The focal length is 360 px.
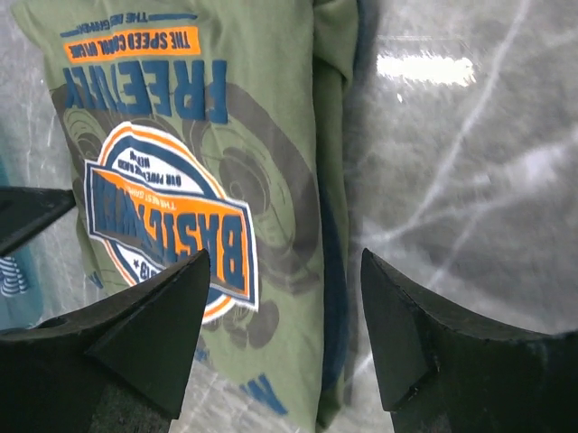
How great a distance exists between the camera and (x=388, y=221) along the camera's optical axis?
0.525 ft

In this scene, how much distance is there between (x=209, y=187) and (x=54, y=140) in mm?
274

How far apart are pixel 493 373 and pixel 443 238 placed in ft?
0.340

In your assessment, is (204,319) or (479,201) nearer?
(479,201)

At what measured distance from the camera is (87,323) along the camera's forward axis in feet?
0.240

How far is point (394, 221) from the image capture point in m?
0.159

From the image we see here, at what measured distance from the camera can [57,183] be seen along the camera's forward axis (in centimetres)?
38.6

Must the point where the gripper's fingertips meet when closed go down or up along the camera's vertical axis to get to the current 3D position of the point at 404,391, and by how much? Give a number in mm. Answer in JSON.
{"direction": "down", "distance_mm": 25}

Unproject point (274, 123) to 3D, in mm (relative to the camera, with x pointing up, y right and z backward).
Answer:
(37, -9, -144)

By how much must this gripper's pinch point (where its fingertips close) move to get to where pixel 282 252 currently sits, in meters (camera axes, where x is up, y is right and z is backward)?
(0.001, -0.001, -0.020)

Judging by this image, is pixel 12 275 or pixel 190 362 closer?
pixel 190 362

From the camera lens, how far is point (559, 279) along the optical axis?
12.6 centimetres

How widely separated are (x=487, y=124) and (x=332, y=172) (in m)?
0.064

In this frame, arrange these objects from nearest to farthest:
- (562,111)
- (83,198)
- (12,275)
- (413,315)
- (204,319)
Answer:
(413,315) < (562,111) < (204,319) < (83,198) < (12,275)

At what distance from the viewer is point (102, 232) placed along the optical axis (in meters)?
0.275

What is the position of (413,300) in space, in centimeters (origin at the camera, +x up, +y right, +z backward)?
(-2.2, 3.0, -9.0)

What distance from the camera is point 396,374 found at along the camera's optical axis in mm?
94

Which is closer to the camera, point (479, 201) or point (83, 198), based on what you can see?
point (479, 201)

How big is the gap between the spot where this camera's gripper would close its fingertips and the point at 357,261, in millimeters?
45

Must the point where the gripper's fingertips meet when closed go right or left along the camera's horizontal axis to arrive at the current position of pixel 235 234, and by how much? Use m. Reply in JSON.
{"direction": "left", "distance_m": 0.027}

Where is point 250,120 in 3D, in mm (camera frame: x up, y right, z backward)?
(40, -19, -149)

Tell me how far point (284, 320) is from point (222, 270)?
4.5 cm

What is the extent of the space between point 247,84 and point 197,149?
0.154 ft

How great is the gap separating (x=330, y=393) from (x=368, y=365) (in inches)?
1.22

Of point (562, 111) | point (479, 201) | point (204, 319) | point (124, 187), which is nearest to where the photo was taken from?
point (562, 111)

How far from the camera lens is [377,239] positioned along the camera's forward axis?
6.53 inches

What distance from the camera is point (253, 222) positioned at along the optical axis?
17.4 cm
